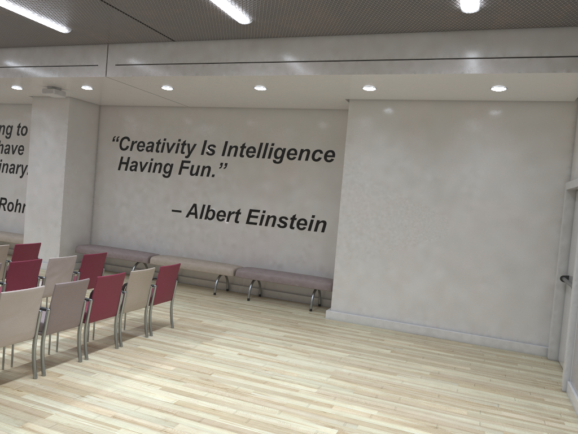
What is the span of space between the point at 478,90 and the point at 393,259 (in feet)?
8.91

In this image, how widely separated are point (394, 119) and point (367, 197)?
1263 mm

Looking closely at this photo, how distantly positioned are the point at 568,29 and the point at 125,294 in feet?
18.9

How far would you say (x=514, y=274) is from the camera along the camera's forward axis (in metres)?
7.09

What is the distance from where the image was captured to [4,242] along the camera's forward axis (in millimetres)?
11824

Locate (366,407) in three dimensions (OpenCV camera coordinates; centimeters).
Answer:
(73, 177, 468)

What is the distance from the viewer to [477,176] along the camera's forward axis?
725 centimetres

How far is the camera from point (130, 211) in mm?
10509

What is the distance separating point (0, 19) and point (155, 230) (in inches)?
184

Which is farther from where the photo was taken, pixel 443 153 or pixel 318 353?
pixel 443 153

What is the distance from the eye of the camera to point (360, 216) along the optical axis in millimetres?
7876

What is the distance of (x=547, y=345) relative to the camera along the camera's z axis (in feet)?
22.8

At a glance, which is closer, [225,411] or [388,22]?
[225,411]

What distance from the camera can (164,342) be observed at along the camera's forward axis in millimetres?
6110

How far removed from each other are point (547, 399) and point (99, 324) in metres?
5.43

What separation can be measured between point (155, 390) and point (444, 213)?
4799 millimetres

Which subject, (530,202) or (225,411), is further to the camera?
(530,202)

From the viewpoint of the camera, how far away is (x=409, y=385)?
211 inches

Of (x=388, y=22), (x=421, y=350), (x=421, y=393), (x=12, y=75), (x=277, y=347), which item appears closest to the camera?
(x=421, y=393)

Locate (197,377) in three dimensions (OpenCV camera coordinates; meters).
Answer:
(-0.92, 1.61, 5.05)

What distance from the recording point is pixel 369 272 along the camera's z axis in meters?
7.83

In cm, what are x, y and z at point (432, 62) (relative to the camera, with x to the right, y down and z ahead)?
(171, -185, 599)

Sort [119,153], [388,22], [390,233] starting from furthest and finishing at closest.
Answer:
1. [119,153]
2. [390,233]
3. [388,22]
